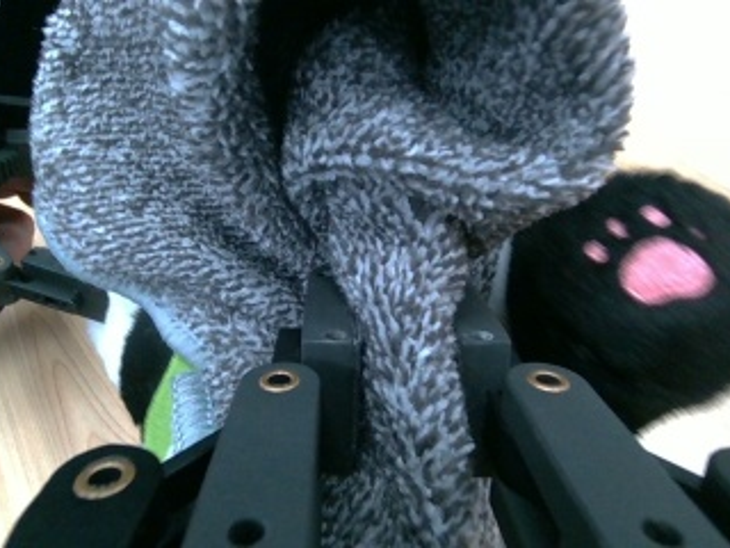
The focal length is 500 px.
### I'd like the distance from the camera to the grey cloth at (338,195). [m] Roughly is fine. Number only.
0.08

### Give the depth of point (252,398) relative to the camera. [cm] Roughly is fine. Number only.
7

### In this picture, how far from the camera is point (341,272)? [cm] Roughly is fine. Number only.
9

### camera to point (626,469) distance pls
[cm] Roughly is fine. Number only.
6

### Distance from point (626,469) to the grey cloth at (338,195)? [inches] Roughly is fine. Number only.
2

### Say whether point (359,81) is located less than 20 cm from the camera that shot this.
Yes

